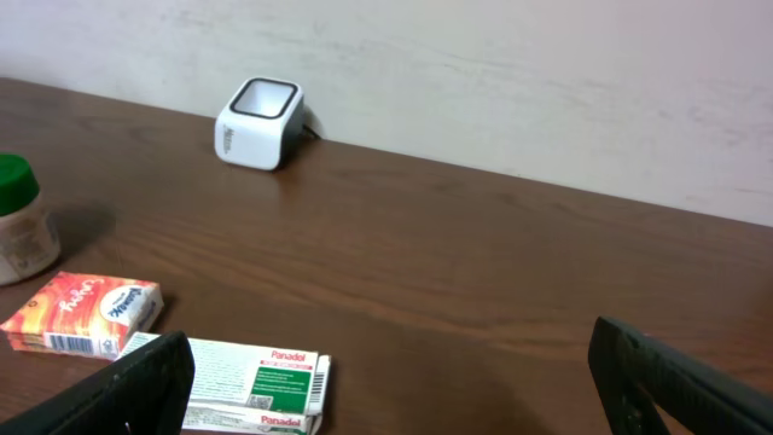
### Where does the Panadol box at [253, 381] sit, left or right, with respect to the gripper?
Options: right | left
left

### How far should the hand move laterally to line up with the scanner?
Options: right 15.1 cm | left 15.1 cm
left 15.1 cm

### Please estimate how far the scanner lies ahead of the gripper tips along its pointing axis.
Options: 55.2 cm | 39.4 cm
39.4 cm

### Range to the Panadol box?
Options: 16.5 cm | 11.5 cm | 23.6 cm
23.6 cm

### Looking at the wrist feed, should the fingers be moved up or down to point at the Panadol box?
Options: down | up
down

